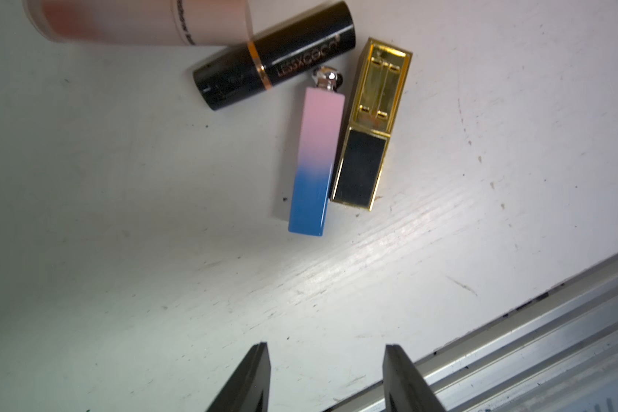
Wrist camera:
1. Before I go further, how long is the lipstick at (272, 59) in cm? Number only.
7.8
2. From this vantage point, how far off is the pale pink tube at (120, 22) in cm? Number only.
11.0
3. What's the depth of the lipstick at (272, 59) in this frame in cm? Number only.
11.6
